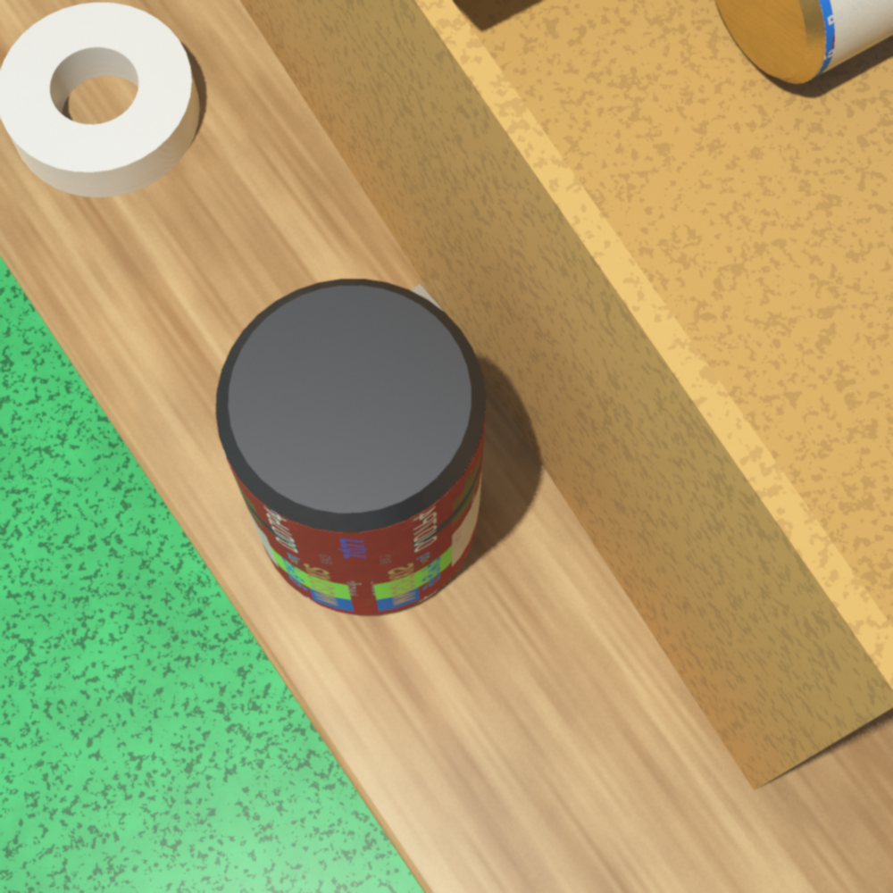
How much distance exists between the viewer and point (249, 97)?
578 mm

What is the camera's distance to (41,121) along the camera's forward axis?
553 millimetres

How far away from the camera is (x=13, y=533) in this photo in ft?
4.32

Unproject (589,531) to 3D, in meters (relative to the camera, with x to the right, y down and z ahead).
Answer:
(0.048, 0.028, 0.518)

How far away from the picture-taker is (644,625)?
51.4 centimetres

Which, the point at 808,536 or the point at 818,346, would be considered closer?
the point at 808,536

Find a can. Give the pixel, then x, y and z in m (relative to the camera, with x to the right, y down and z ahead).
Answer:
(356,442), at (-0.024, -0.001, 0.418)

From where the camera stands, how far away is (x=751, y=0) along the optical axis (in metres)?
0.55

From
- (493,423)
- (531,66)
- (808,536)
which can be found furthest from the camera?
(531,66)

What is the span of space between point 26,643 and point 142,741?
0.13m

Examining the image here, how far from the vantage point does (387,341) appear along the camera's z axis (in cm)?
42.7

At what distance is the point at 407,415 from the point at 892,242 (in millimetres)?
226

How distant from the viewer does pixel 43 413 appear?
1350 mm

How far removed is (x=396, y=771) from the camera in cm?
49.9

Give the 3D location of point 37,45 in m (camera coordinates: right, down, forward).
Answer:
(-0.148, -0.145, 0.563)

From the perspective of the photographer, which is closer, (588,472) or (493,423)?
(588,472)

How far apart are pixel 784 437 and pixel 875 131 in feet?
0.41

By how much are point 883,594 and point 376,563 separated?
0.18 meters
